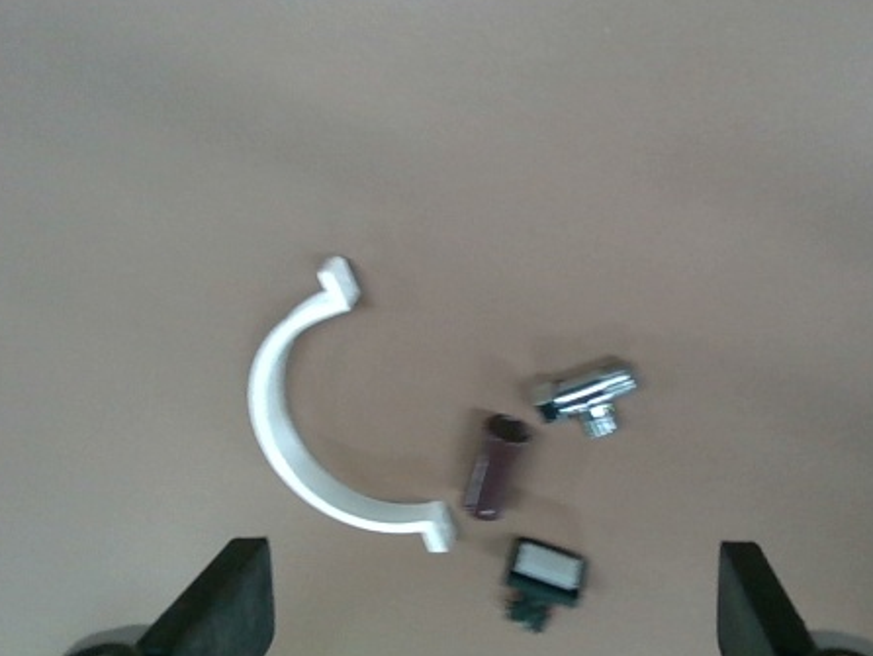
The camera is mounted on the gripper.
> The small metal fitting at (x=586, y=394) is the target. Which way does the white curved clip have to move in the image to reach it, right or left?
Right
> If the gripper travels 0.7 metres the way it's pointing, do its fingertips stop short of the point level with the white curved clip? (yes/no)
No
